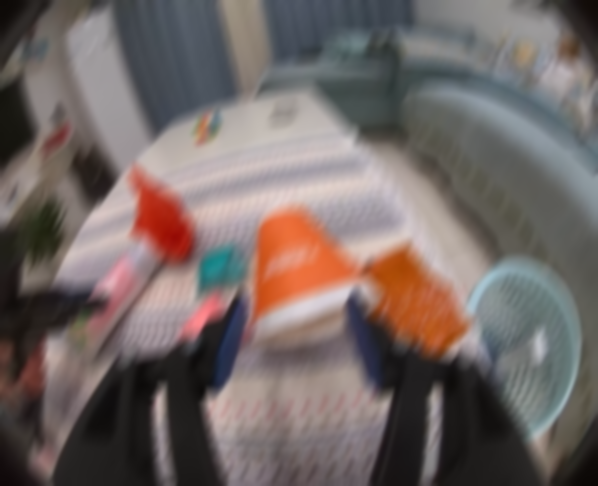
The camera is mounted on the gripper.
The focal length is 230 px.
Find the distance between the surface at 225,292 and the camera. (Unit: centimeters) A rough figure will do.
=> Maybe 22 cm.
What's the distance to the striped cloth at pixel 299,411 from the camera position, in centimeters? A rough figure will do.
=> The camera is 14 cm from the striped cloth at pixel 299,411.
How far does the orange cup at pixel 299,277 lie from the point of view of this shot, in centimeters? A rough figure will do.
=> It's roughly 16 cm from the lens.
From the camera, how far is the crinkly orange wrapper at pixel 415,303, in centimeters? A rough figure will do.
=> About 17 cm from the camera.
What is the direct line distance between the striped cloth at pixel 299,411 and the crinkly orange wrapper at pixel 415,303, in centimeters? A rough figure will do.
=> My estimate is 13 cm.
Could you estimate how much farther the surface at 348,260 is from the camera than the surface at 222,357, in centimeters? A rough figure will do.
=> About 11 cm.
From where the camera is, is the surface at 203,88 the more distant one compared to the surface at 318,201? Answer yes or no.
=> yes
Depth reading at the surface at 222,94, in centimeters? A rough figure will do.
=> 172 cm, roughly.
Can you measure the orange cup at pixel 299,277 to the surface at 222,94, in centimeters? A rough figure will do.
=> Around 220 cm, point to point.
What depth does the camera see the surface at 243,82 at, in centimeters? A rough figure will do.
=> Estimated at 166 cm.
